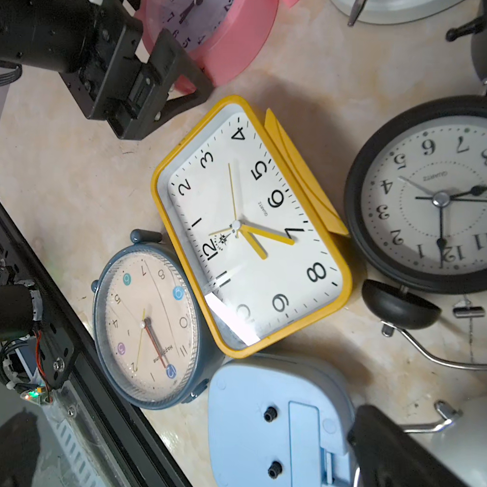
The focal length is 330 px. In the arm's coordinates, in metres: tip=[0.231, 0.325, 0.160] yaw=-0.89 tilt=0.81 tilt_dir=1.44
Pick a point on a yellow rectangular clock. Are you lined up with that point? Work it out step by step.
Yellow rectangular clock: pixel (251, 219)
Where the gripper would land if it went straight down: (331, 344)
Error right in the image ≈ -0.040 m
Error up in the image ≈ 0.078 m
Image right, in the arm's axes = (cos(yaw), sin(yaw)) = (cos(-0.89), sin(-0.89)) = (0.629, -0.777)
Image up, in the arm's axes = (-sin(yaw), cos(yaw)) = (0.777, 0.629)
Move = error right · image right + error up · image up = -0.040 · (0.629, -0.777) + 0.078 · (0.777, 0.629) = (0.035, 0.080) m
Goal = tip + move = (0.231, 0.325) + (0.035, 0.080) = (0.266, 0.405) m
Length of the move = √(0.035² + 0.080²) = 0.087 m
Lined up (within 0.02 m)? 0.087 ≥ 0.02, so no
